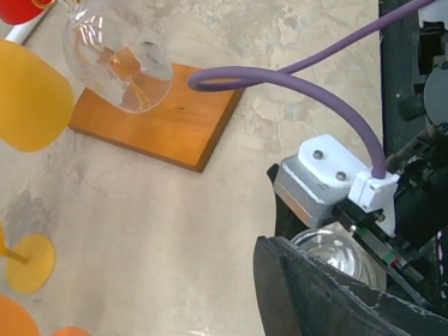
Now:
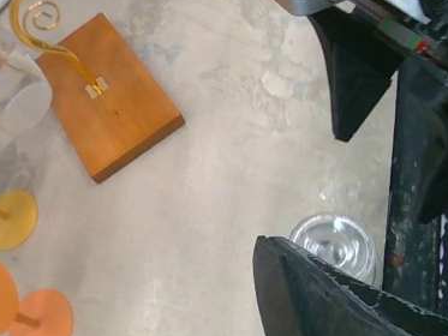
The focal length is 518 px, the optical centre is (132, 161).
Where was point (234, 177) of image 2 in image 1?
[236, 201]
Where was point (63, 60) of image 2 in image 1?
hidden
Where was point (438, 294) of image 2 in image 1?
[442, 295]
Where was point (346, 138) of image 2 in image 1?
hidden
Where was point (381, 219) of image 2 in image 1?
hidden
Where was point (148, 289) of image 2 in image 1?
[164, 318]
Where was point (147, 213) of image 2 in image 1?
[157, 244]
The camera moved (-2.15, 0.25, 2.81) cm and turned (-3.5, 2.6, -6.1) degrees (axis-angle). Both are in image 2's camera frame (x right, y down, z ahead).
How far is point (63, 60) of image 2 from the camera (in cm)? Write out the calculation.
Same point in image 1: hidden, so can't triangulate
Depth ≈ 66.3 cm
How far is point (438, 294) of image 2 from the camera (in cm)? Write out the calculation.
Same point in image 1: (442, 295)
Lens distortion: small
With the camera's turn undone = (442, 295) rotated by (3.5, -2.6, 6.1) degrees = (393, 288)
Parallax in x = 393 - 438 = -45 px
Pixels from centre = 393 - 132 = 261 px
Depth = (focal length * move right - pixels from centre * move ahead) / parallax = (518 * (-2.15) - 261 * 2.81) / (-45) = (-1113.7 - 733.41) / (-45) = -1847.11 / (-45) = 41.0 cm
